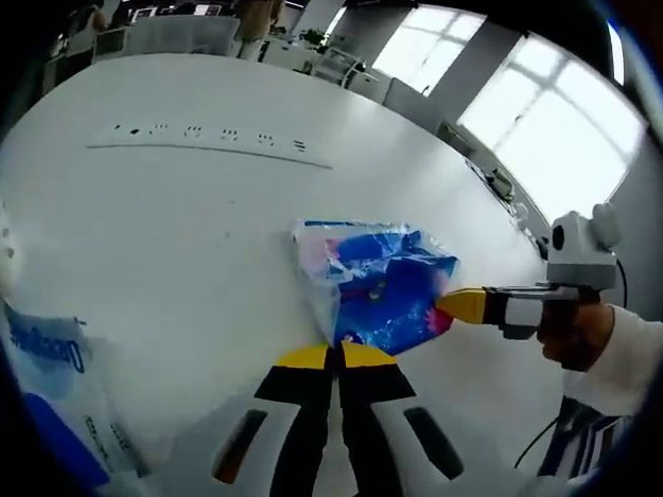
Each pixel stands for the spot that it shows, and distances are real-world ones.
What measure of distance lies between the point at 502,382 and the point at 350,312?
22.1 cm

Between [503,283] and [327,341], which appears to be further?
[503,283]

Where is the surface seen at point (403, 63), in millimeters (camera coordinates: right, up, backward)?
(1140, 2961, -2527)

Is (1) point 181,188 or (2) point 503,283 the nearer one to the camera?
(1) point 181,188

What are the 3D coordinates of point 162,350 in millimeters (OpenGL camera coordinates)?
(-84, -51, -79)

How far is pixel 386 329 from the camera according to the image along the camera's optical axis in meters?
0.132

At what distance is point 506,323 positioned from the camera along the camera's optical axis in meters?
0.122

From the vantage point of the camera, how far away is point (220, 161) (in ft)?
0.562

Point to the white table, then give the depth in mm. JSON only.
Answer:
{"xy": [181, 237], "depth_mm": 118}

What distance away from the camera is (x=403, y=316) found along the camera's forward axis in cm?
14.8

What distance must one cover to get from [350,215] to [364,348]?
0.129 m

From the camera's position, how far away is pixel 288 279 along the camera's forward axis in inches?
5.43

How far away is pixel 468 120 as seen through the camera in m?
1.881

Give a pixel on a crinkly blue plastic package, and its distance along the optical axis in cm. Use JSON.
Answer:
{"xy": [372, 281], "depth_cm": 13.3}

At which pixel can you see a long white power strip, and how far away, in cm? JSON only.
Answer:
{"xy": [207, 140], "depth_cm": 18.0}

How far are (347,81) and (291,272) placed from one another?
10.448 ft

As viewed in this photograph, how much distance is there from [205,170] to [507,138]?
2.549 meters

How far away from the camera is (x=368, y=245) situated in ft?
0.510

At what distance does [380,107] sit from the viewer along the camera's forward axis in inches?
27.72

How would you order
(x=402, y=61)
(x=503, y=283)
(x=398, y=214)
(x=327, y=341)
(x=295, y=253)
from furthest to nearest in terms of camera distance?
(x=402, y=61) → (x=503, y=283) → (x=398, y=214) → (x=295, y=253) → (x=327, y=341)
